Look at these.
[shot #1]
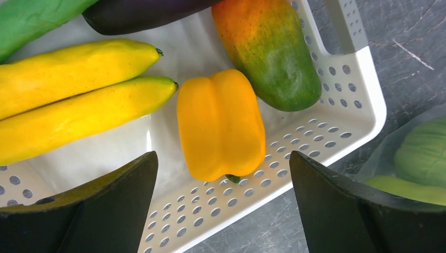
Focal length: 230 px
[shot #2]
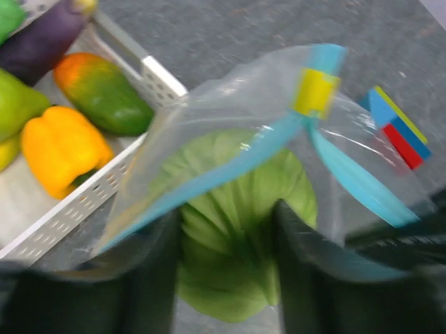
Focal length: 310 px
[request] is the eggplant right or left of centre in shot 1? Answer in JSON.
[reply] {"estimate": "left"}
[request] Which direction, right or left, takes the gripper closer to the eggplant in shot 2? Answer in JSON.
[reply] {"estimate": "left"}
